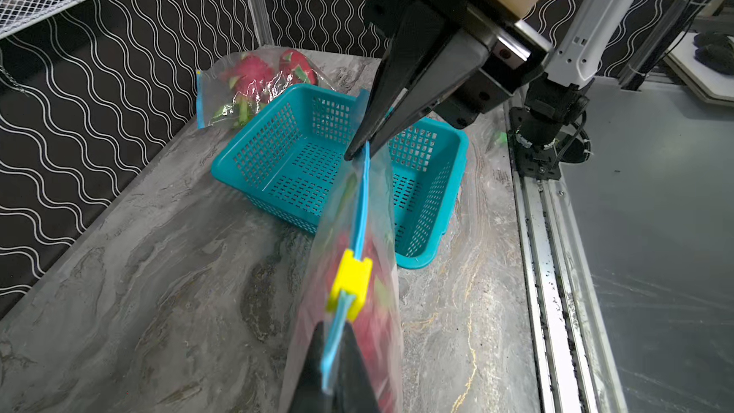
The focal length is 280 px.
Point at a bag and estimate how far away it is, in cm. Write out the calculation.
Location: (247, 78)
Opposite edges: (196, 107), (308, 60)
Size in pixels = √((308 - 196)² + (107 - 60)²) = 121 px
Real size ≈ 26.7 cm
Distance = focal length × real size / size in pixels = 280 × 26.7 / 121 = 61.8 cm
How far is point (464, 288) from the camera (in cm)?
41.0
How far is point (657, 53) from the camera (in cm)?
63.2
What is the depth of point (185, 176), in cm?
55.3
